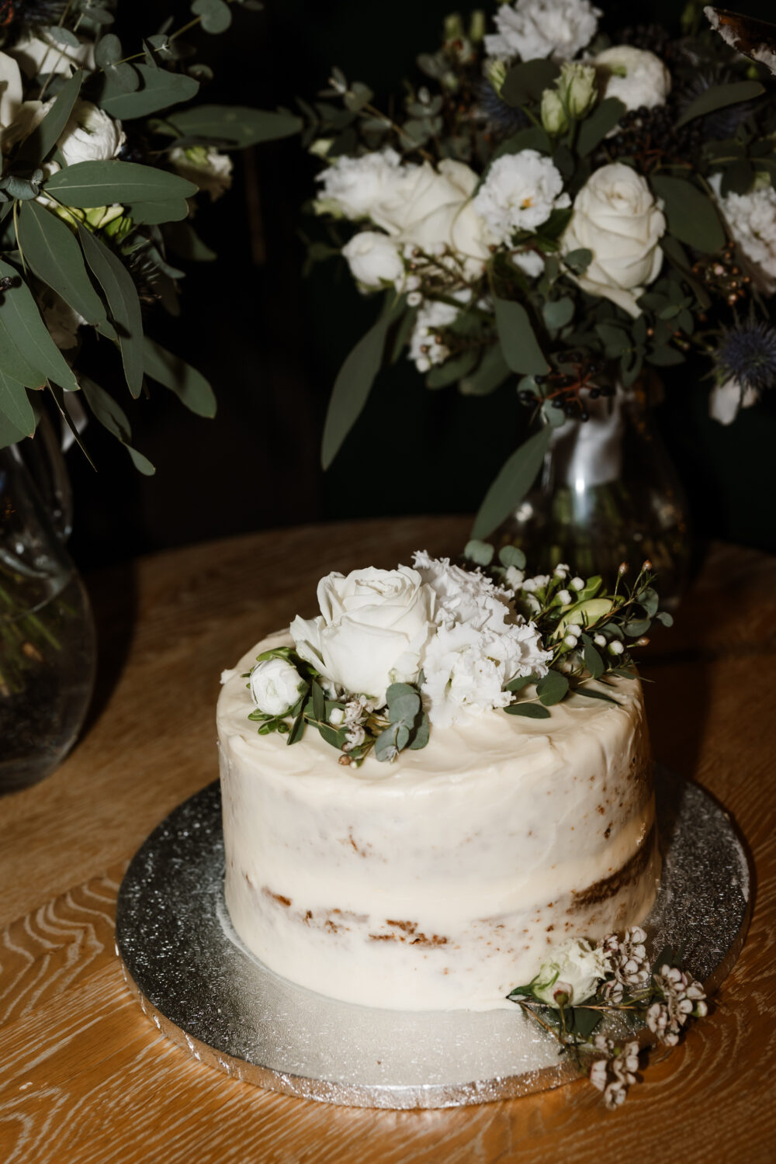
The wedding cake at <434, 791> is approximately 19.0 cm in width.
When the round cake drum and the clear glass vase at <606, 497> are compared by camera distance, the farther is the clear glass vase.
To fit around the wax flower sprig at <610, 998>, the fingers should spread 8.8 cm.
